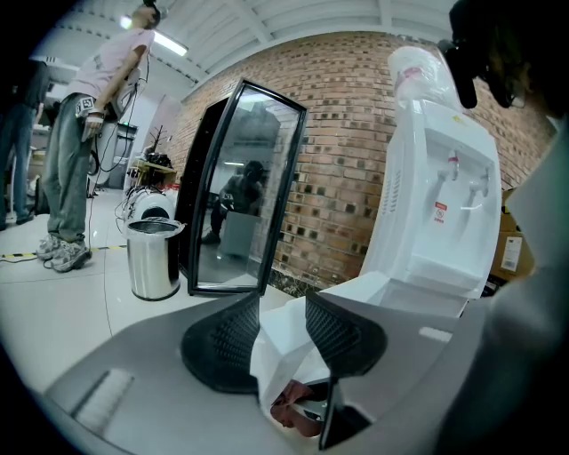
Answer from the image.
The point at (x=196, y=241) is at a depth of 0.49 m.
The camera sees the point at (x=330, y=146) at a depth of 0.66 m.
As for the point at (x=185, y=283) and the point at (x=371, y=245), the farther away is the point at (x=185, y=283).
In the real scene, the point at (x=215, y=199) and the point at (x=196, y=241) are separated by 0.19 m, point to point.
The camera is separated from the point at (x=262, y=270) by 0.65 m.
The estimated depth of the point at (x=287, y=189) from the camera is 0.60 m.
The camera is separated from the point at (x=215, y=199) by 0.51 m.
